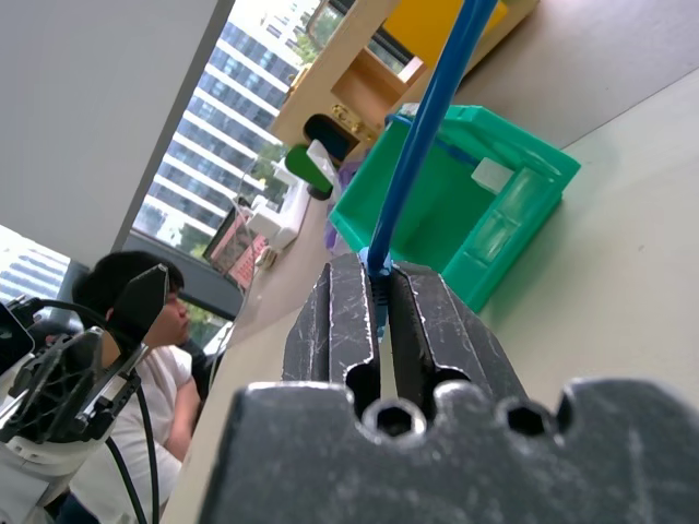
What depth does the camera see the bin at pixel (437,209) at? Around 36.4 centimeters.
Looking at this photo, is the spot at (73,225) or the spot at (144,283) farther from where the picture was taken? The spot at (73,225) is more distant.
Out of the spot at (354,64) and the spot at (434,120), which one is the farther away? The spot at (354,64) sits farther back.
